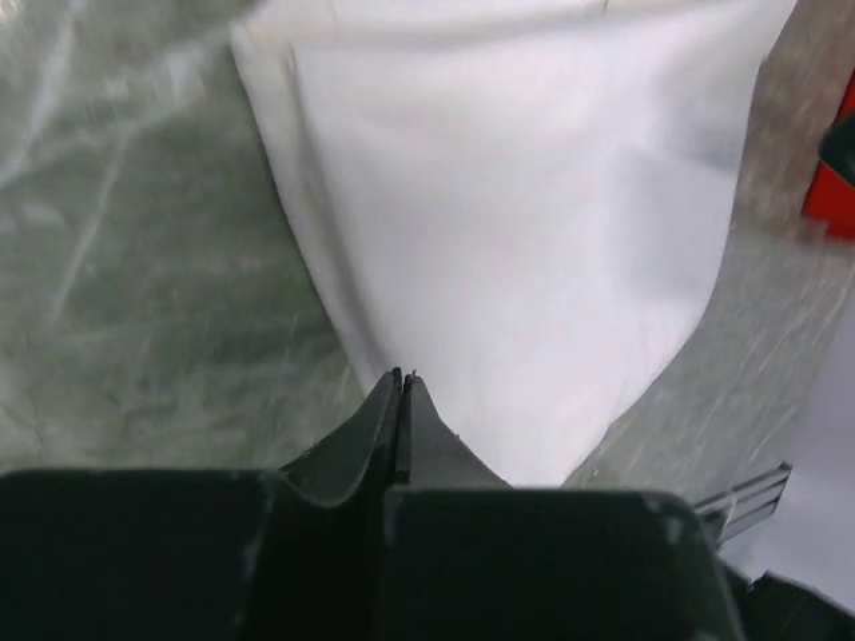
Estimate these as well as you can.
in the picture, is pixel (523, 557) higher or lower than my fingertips lower
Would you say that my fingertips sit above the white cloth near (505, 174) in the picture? no
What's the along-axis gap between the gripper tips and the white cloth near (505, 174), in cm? 10.6 centimetres
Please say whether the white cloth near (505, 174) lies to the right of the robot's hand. yes
